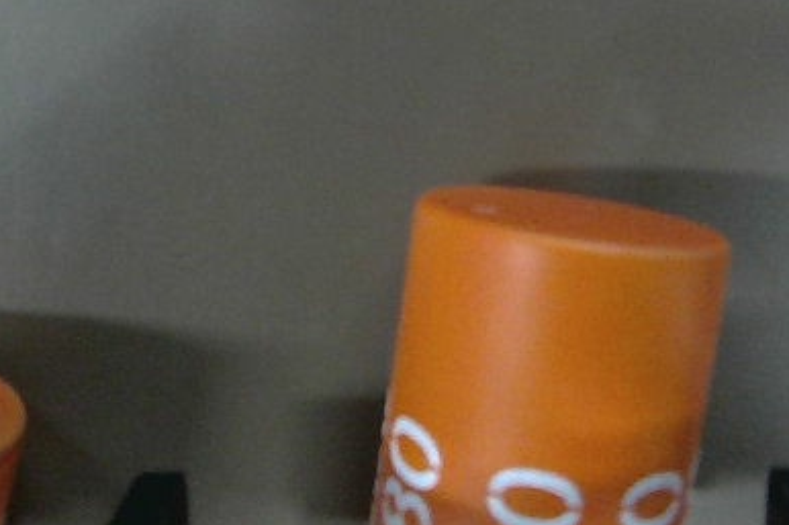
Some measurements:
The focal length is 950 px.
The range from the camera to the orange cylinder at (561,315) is 116mm.
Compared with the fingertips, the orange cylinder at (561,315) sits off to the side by 6mm right.
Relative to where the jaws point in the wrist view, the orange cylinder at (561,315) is 41mm up.
